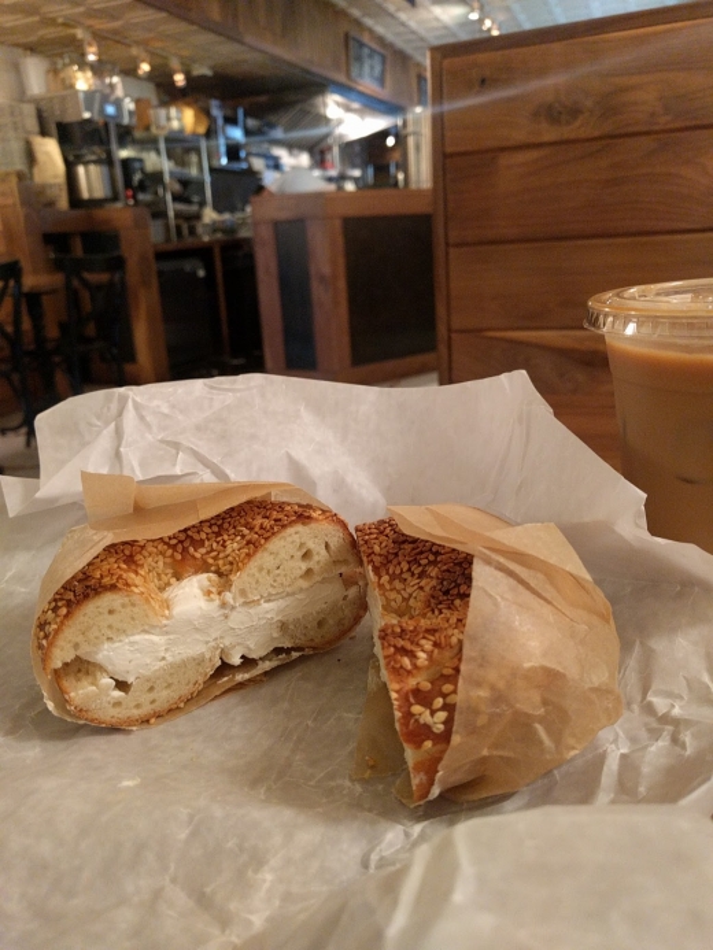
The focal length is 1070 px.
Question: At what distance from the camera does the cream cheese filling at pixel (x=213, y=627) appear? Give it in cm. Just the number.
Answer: 36

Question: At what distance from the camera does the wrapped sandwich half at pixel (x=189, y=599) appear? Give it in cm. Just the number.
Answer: 35

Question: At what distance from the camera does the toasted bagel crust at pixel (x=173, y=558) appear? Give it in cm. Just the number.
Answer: 36

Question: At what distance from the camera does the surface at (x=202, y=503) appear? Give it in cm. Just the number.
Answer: 37

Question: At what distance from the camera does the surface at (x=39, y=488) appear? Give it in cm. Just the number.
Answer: 42

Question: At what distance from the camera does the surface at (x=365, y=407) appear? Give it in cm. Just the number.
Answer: 43

